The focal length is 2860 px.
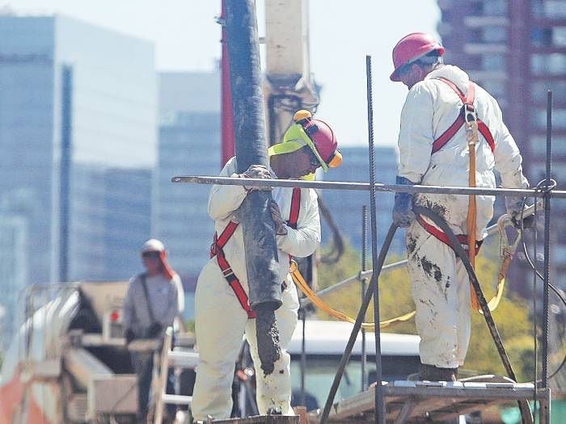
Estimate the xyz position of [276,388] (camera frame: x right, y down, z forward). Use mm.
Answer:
(-31, 913, 14722)

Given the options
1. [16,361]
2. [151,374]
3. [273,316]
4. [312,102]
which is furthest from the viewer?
[16,361]

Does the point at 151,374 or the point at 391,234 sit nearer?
the point at 391,234

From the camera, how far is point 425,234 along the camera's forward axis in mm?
15032

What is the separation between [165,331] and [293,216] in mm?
11786

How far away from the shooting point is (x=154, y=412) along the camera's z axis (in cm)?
2607

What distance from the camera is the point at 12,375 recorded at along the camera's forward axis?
109 feet

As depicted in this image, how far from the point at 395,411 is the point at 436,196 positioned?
5.03ft

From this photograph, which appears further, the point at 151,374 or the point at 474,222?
the point at 151,374

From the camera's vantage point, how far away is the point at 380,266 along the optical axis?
14.1m

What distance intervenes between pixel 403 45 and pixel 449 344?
1899 mm

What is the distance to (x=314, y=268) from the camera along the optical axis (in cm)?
2252

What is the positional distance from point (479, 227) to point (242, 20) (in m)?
1.69

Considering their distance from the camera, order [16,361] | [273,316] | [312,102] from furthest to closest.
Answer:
[16,361]
[312,102]
[273,316]

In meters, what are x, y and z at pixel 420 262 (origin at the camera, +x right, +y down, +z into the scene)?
(0.72, 0.26, 15.05)

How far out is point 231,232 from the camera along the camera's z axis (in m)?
15.1

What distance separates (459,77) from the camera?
1552 centimetres

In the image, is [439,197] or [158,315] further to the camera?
[158,315]

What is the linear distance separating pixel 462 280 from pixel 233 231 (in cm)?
125

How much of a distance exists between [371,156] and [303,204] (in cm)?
241

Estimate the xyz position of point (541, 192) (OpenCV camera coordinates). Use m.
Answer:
(1.23, -0.09, 13.64)

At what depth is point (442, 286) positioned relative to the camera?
1488 centimetres

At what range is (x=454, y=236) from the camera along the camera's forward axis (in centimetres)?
1481
